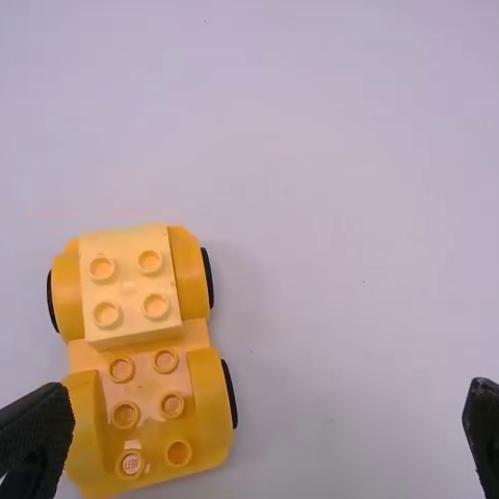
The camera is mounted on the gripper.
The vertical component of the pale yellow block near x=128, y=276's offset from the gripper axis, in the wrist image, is 0.005 meters up.
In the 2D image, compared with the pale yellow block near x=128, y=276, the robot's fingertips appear lower.
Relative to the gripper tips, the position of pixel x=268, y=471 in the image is lower.
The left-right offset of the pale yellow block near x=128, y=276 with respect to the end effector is 0.048 meters left.
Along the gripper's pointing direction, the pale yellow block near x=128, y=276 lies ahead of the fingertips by 0.052 meters.
